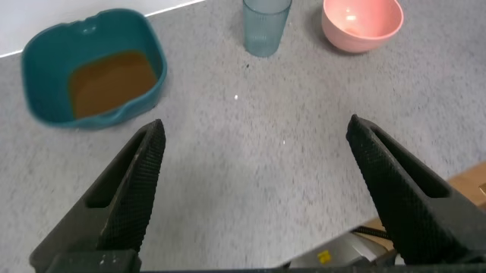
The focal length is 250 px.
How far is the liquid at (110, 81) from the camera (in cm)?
44.8
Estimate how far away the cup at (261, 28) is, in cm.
44.9
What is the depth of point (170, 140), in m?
0.42
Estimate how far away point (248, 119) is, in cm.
43.8
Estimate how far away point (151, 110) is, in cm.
44.4
